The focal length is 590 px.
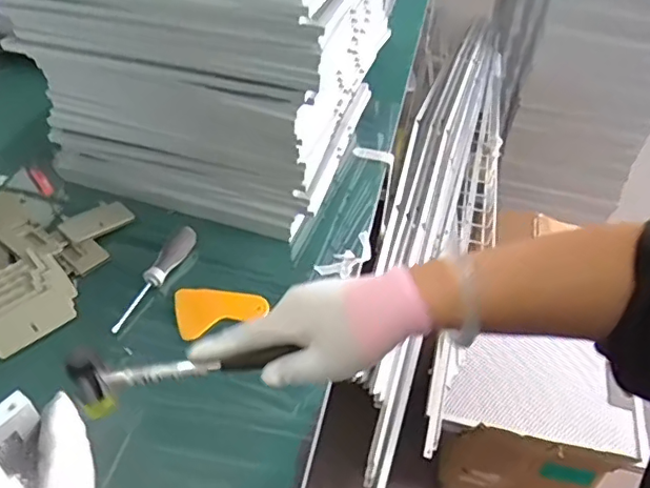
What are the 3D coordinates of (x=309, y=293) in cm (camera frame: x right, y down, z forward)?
(-1.1, 3.8, 44.0)

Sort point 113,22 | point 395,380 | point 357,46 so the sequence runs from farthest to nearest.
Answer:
point 395,380, point 357,46, point 113,22

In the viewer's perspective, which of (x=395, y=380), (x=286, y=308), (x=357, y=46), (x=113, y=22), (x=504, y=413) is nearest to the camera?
(x=286, y=308)

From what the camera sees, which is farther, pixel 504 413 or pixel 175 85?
pixel 504 413

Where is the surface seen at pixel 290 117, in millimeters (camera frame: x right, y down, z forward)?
(-34, -127, 587)

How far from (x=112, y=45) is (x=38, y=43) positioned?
91 mm

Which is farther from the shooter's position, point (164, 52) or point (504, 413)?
point (504, 413)

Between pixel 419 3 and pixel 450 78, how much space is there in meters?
0.196

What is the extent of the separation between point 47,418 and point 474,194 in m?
0.963

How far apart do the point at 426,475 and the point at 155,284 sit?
84.3 centimetres

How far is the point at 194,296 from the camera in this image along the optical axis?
66.6 centimetres

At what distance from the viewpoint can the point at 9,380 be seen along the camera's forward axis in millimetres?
606

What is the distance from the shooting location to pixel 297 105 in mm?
575

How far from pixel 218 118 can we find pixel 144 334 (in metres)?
0.250

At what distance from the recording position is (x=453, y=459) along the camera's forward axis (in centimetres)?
105.3

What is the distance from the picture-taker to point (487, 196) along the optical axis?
113.6 centimetres

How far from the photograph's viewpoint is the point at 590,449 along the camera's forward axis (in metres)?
0.835

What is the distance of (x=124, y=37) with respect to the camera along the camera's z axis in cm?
58.7

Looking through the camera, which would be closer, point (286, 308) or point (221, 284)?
point (286, 308)

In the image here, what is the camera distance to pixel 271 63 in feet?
1.808

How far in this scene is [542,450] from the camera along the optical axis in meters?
0.865

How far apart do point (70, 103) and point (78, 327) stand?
0.895 feet

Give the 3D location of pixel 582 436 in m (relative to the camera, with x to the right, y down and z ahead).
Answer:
(0.366, 0.275, 0.836)
